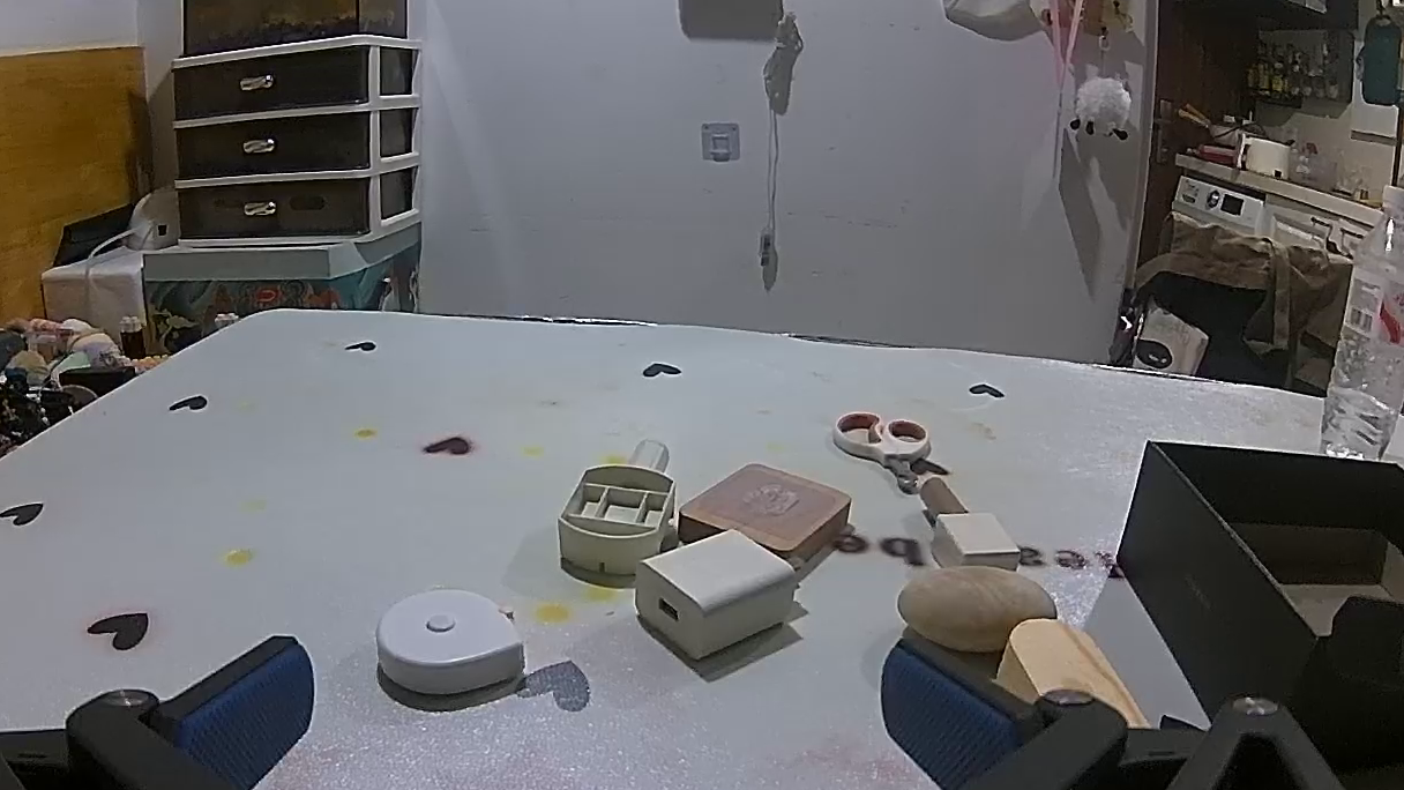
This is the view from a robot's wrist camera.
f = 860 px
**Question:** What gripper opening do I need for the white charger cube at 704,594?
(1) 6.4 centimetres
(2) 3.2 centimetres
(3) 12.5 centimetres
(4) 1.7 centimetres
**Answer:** (1)

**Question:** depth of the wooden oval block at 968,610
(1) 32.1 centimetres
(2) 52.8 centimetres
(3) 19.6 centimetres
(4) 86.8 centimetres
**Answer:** (1)

